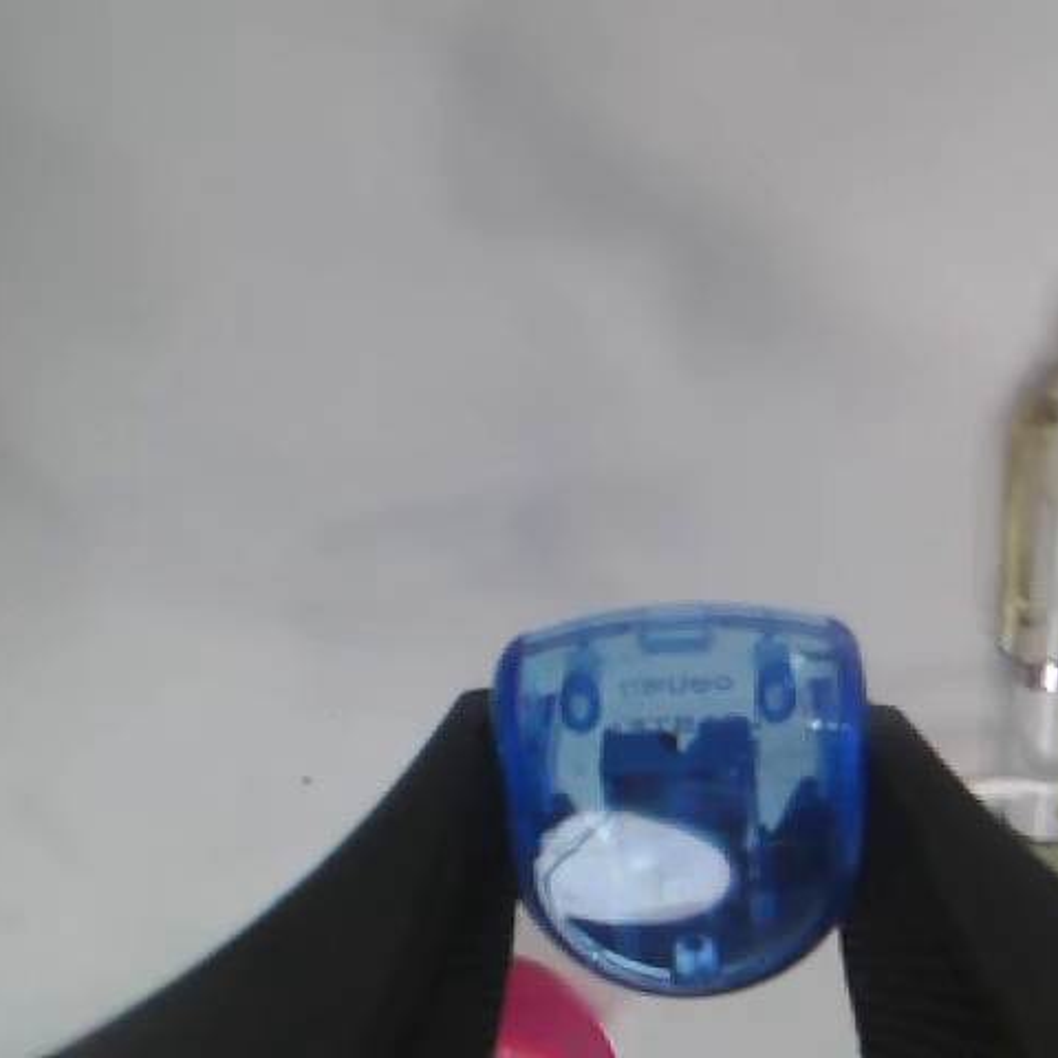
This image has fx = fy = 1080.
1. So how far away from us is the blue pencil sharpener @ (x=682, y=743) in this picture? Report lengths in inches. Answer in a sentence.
From where the picture was taken, the blue pencil sharpener @ (x=682, y=743) is about 3.9 in away.
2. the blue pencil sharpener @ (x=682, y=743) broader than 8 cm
No
